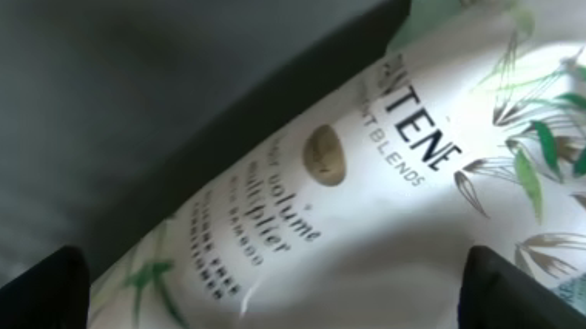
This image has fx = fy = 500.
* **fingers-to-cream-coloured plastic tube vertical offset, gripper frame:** 1 inch up
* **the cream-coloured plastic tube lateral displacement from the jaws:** 2 inches to the right
